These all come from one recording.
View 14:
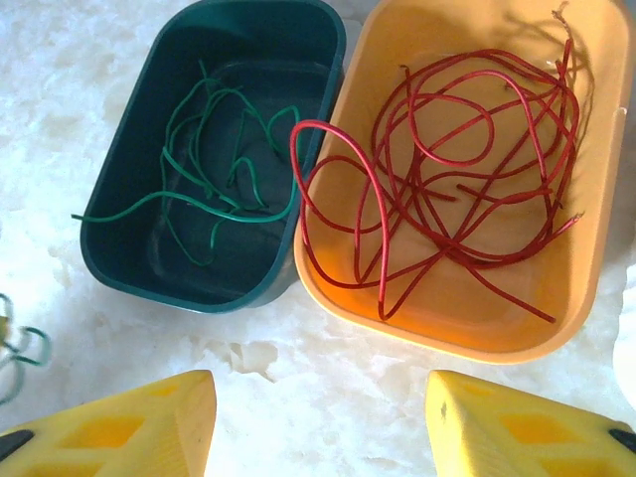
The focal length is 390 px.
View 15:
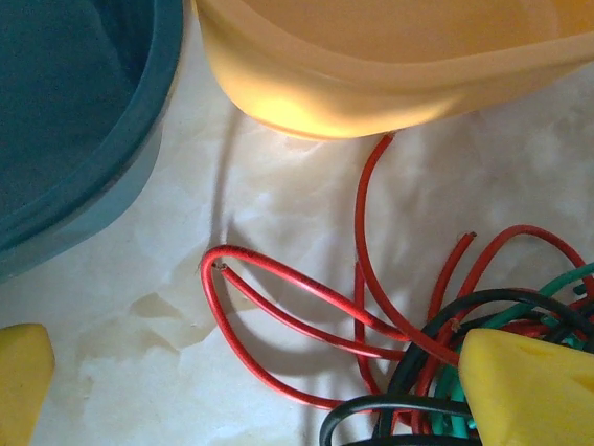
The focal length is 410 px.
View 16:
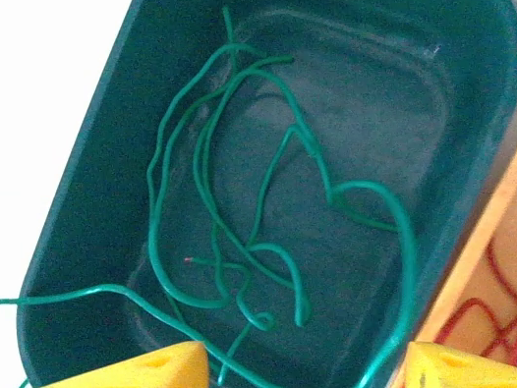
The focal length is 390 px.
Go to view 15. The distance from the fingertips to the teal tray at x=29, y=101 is 11.1 centimetres.
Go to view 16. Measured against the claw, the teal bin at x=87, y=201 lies left.
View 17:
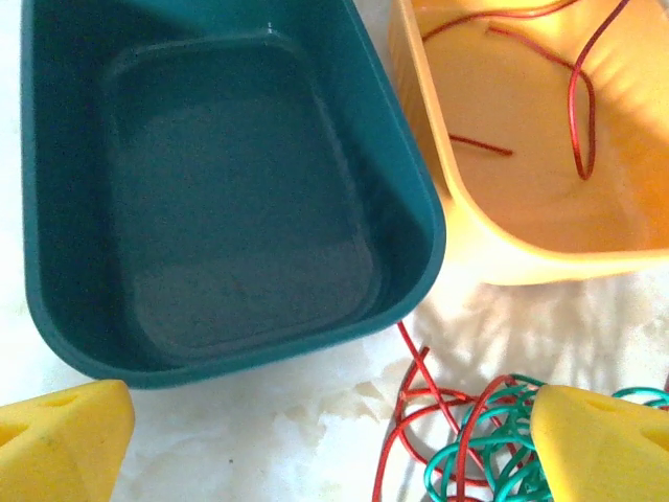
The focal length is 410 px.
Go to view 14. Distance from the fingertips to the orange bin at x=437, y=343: 13.7 centimetres.
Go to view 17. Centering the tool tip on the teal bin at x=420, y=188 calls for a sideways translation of 3.9 centimetres right.
